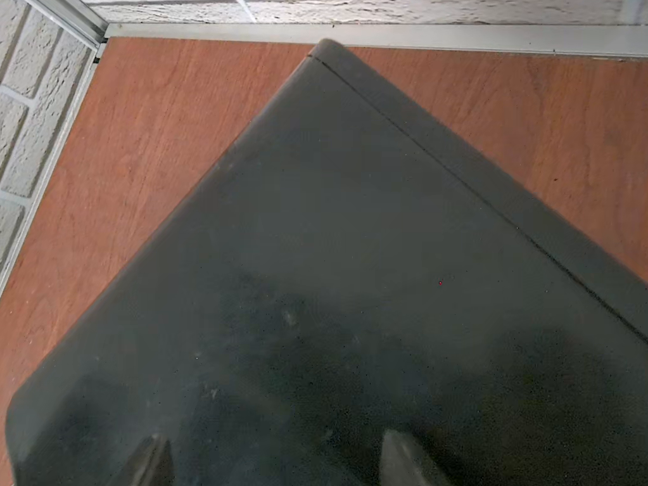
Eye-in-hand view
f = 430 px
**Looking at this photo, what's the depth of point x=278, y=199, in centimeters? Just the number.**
13.7

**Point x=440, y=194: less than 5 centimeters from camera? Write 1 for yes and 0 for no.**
0

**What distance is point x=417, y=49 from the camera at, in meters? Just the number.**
0.337

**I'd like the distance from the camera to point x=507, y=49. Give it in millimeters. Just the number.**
313

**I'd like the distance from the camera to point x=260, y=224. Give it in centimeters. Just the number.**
13.8

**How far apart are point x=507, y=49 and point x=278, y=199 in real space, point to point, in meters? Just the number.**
0.255

